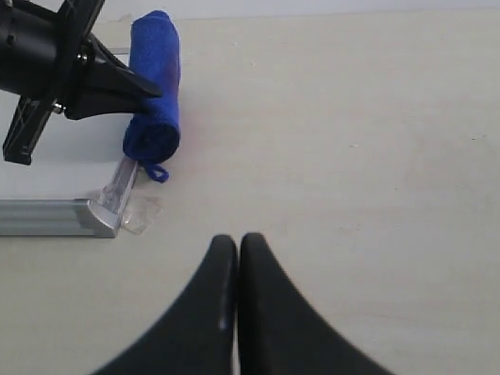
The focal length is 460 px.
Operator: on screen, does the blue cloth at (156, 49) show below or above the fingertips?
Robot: above
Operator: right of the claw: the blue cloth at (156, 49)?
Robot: nope
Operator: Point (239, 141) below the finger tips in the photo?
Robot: nope
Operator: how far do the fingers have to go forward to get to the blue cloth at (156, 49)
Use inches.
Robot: 13.5 in
